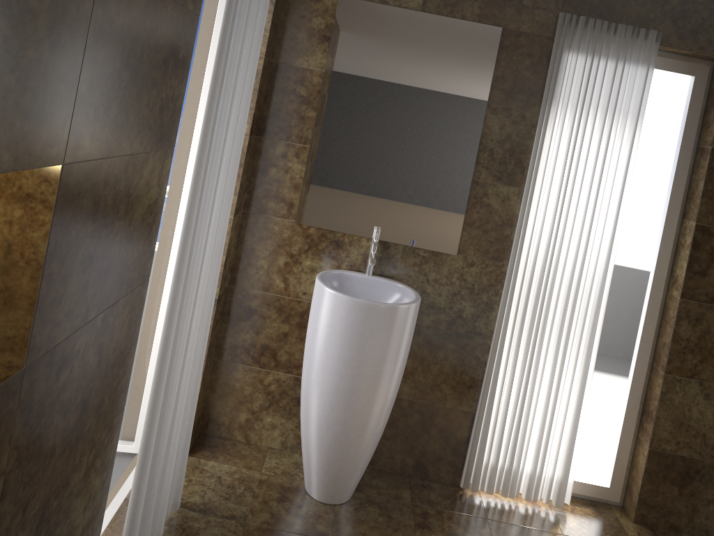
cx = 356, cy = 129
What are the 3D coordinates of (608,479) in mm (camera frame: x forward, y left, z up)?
(2940, -1226, -1705)

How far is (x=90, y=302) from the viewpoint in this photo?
1259 millimetres

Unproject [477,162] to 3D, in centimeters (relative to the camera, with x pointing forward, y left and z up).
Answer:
(280, -56, -16)

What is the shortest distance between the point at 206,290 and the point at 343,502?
1168mm

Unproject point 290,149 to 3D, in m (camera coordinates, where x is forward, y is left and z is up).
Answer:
(2.82, 0.31, -0.09)

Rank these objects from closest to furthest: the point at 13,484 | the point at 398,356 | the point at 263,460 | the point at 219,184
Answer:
the point at 13,484, the point at 219,184, the point at 398,356, the point at 263,460

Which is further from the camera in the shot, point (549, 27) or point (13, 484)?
point (549, 27)

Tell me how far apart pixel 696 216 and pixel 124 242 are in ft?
8.31

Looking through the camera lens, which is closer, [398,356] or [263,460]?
[398,356]

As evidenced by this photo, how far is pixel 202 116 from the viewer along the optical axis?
2.57m

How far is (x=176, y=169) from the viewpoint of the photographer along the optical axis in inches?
102

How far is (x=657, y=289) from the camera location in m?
2.89

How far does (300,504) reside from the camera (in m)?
2.47

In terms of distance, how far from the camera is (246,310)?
9.29 ft

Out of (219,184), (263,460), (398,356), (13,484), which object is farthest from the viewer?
(263,460)

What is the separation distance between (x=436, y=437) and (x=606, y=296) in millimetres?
1029

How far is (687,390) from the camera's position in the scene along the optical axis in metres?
2.79

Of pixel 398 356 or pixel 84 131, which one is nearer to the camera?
pixel 84 131

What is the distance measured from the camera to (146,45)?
1.29 m

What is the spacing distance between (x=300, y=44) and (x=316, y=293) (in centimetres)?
112

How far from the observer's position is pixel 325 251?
2.82m

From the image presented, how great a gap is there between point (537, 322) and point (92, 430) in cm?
199

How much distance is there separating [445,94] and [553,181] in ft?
2.10
